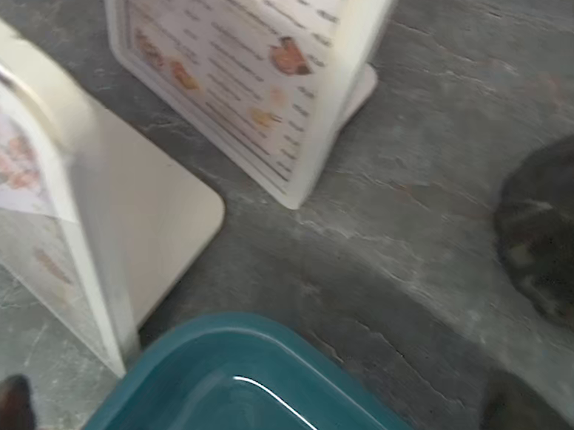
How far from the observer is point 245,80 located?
0.25 metres

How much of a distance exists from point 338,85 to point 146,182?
0.15 m

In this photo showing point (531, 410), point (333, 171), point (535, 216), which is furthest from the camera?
point (333, 171)

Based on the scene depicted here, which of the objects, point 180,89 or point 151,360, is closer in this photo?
point 151,360

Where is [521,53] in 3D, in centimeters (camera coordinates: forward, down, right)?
(34.6, -10.7, 16.4)

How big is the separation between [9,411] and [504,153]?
310mm

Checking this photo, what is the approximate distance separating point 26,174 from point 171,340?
0.11 meters

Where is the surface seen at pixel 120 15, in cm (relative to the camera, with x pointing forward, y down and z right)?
(28.6, -11.5, -10.3)

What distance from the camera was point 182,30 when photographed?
25.7cm

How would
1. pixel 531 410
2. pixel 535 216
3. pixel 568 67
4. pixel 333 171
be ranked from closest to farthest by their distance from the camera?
pixel 531 410
pixel 535 216
pixel 333 171
pixel 568 67

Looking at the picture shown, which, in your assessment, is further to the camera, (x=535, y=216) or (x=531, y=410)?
(x=535, y=216)

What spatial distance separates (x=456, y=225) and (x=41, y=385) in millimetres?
253

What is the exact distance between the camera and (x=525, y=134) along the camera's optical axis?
0.33m

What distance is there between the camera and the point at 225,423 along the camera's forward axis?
0.28 metres

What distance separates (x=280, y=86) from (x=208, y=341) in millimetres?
117

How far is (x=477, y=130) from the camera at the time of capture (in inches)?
13.00

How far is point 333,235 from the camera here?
0.31 meters

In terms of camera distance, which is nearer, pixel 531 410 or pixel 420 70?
pixel 531 410

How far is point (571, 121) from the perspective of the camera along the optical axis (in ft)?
1.10

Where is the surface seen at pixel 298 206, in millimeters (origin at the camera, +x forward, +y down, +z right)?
(301, -7, 6)

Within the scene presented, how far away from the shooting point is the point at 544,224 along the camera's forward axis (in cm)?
26.8

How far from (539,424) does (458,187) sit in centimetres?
24.3

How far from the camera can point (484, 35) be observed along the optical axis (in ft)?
1.14
